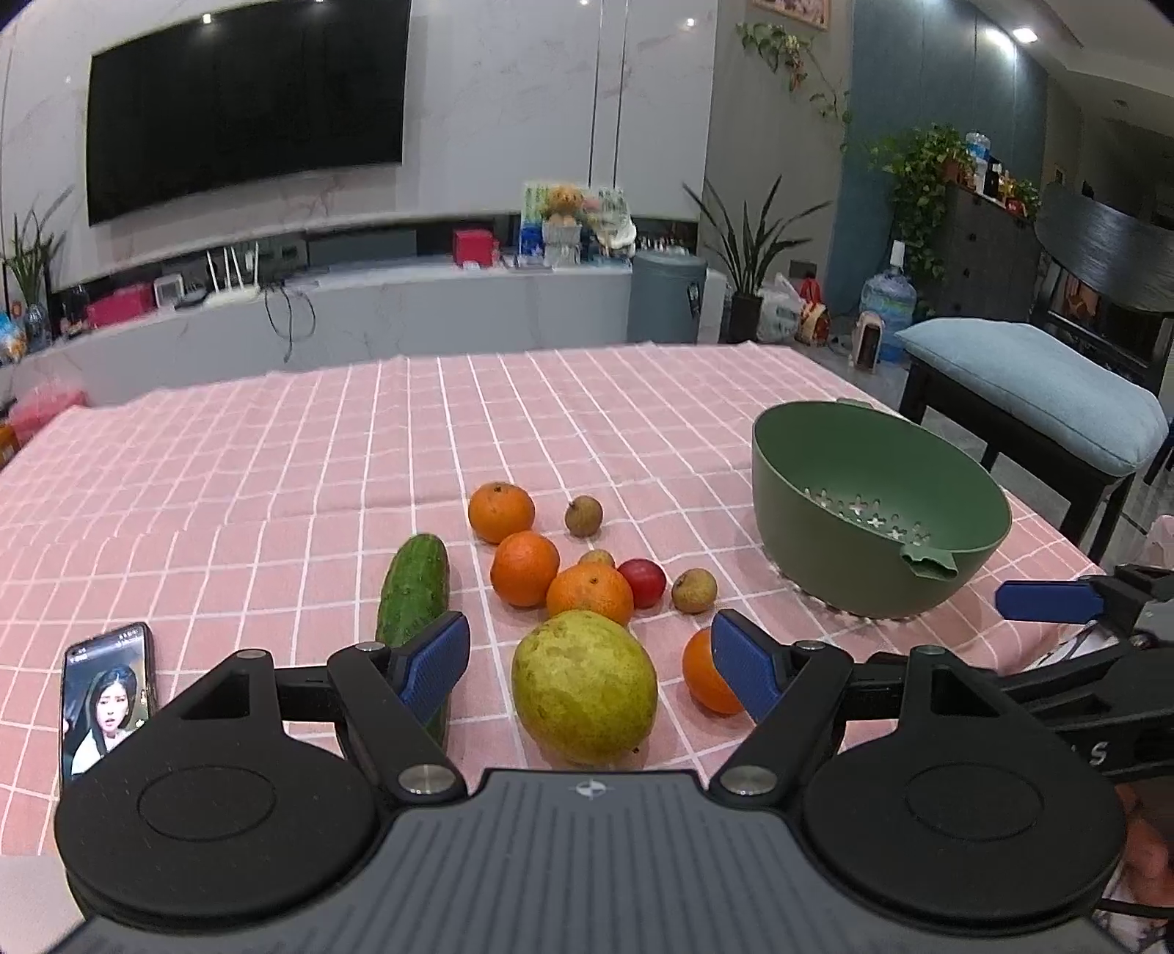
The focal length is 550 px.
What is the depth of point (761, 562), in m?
0.371
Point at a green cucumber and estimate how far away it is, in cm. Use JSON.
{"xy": [413, 597], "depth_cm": 27.3}
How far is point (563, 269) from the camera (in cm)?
181.5
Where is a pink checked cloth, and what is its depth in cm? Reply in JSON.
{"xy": [238, 514], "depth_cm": 37.3}
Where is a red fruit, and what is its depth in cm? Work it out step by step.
Position in the image: (646, 577)
Opposite edges: (635, 559), (656, 604)
Span in pixels = √((656 − 635)² + (604 − 559)²) = 50 px
Physical span ≈ 3.0 cm
Depth = focal length × physical span / span in pixels = 550 × 3.0 / 50 = 33.0 cm
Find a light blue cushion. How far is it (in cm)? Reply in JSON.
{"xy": [1025, 352], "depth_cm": 62.6}
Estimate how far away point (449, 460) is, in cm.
46.5
